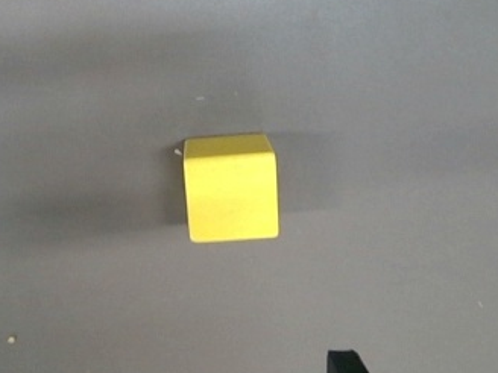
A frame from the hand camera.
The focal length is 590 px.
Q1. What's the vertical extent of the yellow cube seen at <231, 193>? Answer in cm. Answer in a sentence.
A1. Its top is 4.4 cm up.

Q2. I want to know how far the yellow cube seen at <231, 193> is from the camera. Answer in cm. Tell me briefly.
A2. Maybe 32.9 cm.

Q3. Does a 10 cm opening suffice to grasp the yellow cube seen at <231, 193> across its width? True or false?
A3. true

